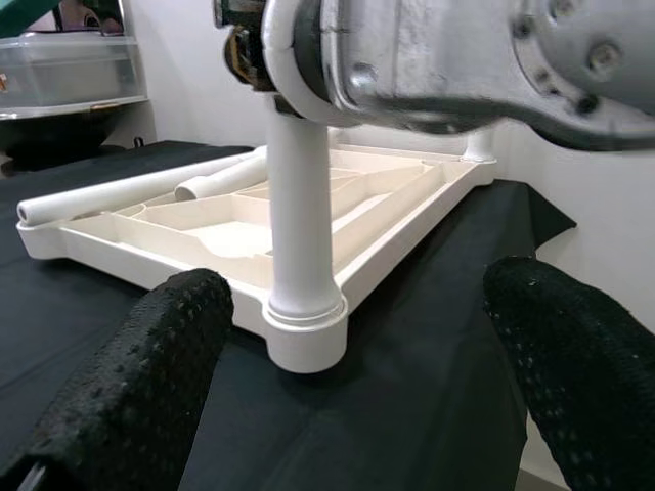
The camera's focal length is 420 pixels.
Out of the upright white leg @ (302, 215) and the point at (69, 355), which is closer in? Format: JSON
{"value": "upright white leg @ (302, 215)"}
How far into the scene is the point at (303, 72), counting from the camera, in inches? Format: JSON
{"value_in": 6.5}
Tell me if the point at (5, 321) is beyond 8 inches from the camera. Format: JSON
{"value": true}
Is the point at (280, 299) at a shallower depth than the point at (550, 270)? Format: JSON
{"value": false}
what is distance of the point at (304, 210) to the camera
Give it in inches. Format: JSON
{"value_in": 8.8}
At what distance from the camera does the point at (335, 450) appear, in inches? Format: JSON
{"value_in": 8.8}
